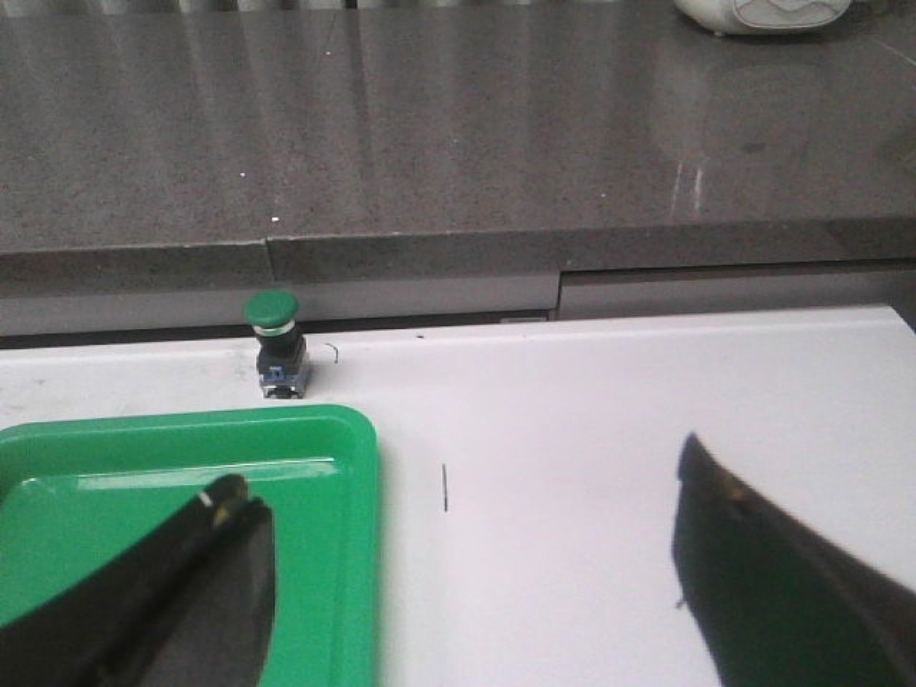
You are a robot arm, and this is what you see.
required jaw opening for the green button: 0.036 m
